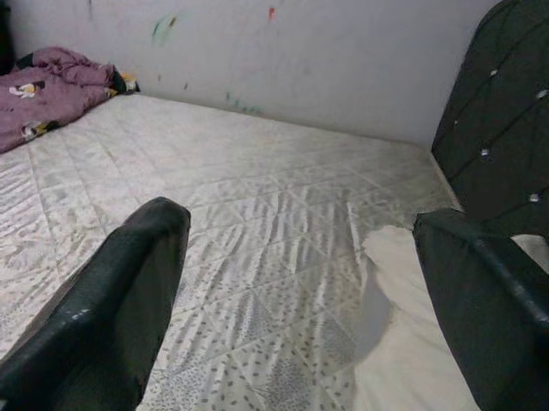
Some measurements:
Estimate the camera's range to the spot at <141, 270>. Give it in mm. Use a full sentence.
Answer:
The range from the camera to the spot at <141, 270> is 66 millimetres.
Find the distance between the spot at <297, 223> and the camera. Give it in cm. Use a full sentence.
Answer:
The estimated depth of the spot at <297, 223> from the camera is 84.3 centimetres.
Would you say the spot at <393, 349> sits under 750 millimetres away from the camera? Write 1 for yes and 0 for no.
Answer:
1
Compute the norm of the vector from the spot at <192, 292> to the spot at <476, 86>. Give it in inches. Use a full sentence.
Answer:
The actual distance between the spot at <192, 292> and the spot at <476, 86> is close to 39.5 inches.
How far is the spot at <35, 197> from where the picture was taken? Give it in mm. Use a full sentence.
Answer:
Measured from the camera, the spot at <35, 197> is 804 millimetres away.
